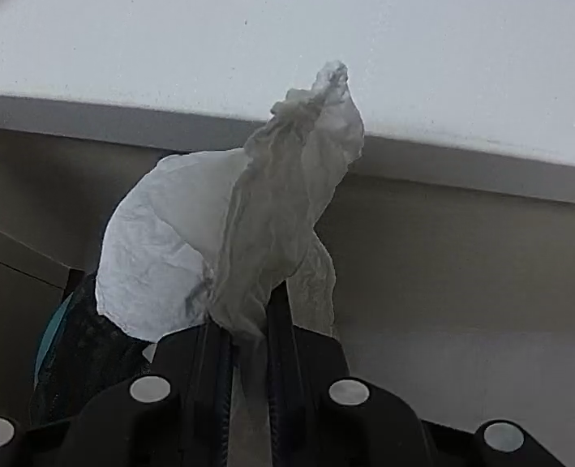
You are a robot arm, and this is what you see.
Using depth, how far is the crumpled white tissue at 233,211 from point 29,240, in inches? A rough figure will do. Leave out the unit.
27
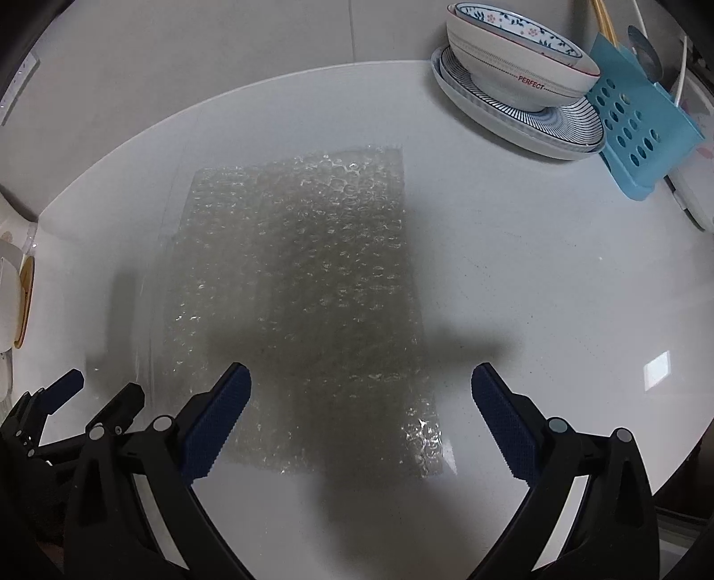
Using depth, how far is point 415,510 from point 184,265, in inches? A rough figure will do. Leave out the unit.
9
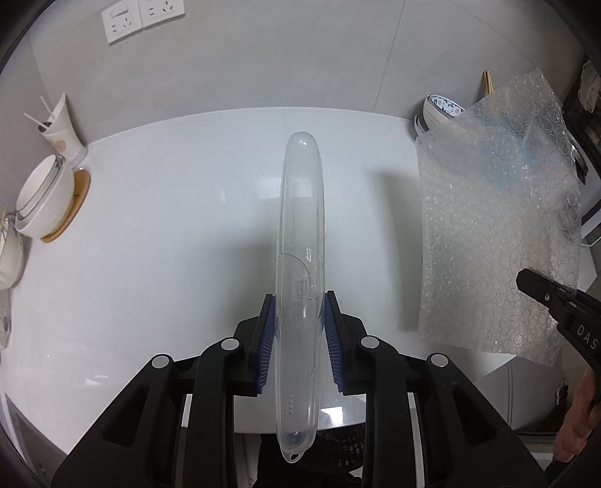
Using depth, how far is point 246,91 from the white counter at 169,233, in inches? A rough figure will do. Leave out the unit.
13
